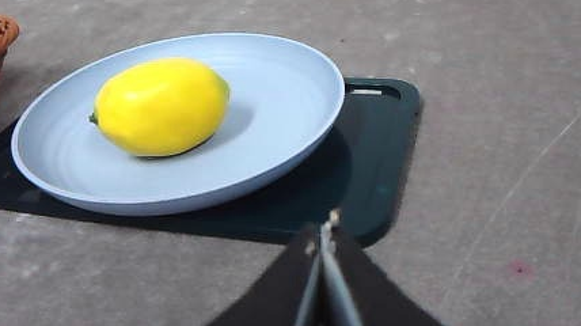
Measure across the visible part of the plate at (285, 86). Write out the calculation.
Physical size ≈ 19.1 cm
Opposite edges: (12, 158), (344, 92)
Size in pixels = √((344 − 12)² + (158 − 92)²) = 338 px
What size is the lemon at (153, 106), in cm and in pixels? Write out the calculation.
Physical size ≈ 7.3 cm
Opposite edges: (95, 106), (226, 106)
Size in pixels = 226 − 95 = 131 px
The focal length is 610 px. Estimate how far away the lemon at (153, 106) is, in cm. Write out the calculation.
Depth = focal length × physical size / size in pixels = 610 × 7.3 / 131 = 34.0 cm
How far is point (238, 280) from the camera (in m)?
0.292
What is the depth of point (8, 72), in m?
0.511
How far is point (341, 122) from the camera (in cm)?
39.4
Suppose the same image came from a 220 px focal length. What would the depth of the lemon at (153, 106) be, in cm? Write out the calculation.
Depth = focal length × physical size / size in pixels = 220 × 7.3 / 131 = 12.3 cm
